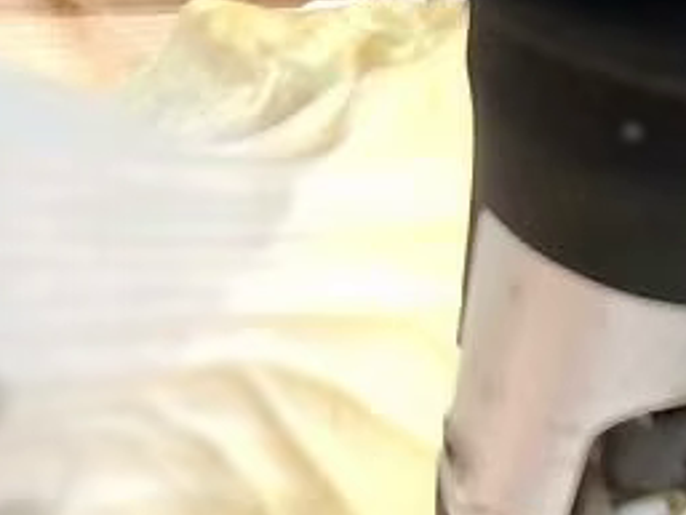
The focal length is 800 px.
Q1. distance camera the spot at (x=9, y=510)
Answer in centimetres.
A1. It's roughly 13.5 cm from the lens.

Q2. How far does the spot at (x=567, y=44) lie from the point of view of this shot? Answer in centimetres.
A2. Close to 5.9 cm.

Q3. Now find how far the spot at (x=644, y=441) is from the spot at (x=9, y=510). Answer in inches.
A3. About 3.9 in.

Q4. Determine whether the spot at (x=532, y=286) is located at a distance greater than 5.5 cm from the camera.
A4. Yes.

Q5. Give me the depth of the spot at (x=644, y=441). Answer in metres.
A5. Around 0.086 m.

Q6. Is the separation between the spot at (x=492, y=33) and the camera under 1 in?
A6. No.

